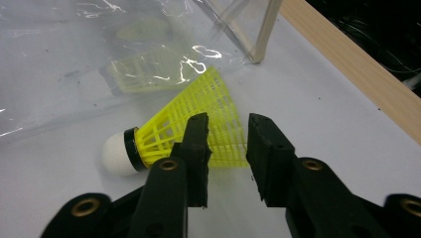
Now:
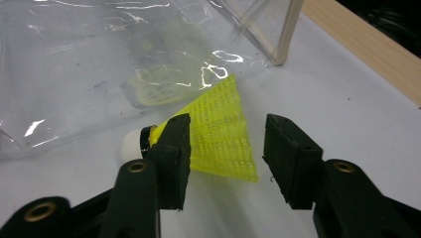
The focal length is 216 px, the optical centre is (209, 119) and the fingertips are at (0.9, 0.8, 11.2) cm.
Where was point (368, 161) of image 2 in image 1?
[335, 157]
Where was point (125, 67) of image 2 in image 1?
[99, 57]
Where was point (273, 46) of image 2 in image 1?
[251, 44]
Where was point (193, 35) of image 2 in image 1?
[172, 28]
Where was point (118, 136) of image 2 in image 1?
[92, 129]
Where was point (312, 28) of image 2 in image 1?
[288, 29]
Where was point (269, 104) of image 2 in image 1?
[246, 101]
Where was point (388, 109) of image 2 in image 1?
[353, 109]
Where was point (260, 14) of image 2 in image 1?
[240, 12]
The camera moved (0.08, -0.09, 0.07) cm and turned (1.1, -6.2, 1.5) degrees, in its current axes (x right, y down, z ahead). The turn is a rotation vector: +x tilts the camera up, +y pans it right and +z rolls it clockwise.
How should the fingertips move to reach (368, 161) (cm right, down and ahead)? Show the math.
In image 1: (335, 157)
Lens distortion: small
With the camera's turn undone = (335, 157) rotated by (-1.1, 6.2, -1.5) degrees = (370, 160)
Parallax in x = 370 - 368 = 2 px, too small to triangulate
Depth by eye: about 15.1 cm
Right of the camera: about 11.3 cm
Down from the camera: about 3.0 cm
Offset = (right, down, depth) - fingertips = (11.3, 3.0, 15.1) - (0.9, 0.8, 11.2) = (10.4, 2.2, 3.9) cm
Between the fingers? no
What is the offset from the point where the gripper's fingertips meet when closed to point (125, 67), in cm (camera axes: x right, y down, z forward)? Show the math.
In image 1: (99, 57)
Lens distortion: small
With the camera's turn undone = (99, 57) rotated by (-1.1, 6.2, -1.5) degrees = (126, 67)
Parallax in x = 126 - 125 = 1 px, too small to triangulate
Depth by eye: about 18.9 cm
Right of the camera = (x - centre x) * depth / focal length = (125 - 209) * 18.9 / 216 = -7.3 cm
Down from the camera = (y - centre y) * depth / focal length = (67 - 119) * 18.9 / 216 = -4.5 cm
Offset = (right, down, depth) - fingertips = (-7.3, -4.5, 18.9) - (0.9, 0.8, 11.2) = (-8.2, -5.3, 7.7) cm
Between the fingers? no
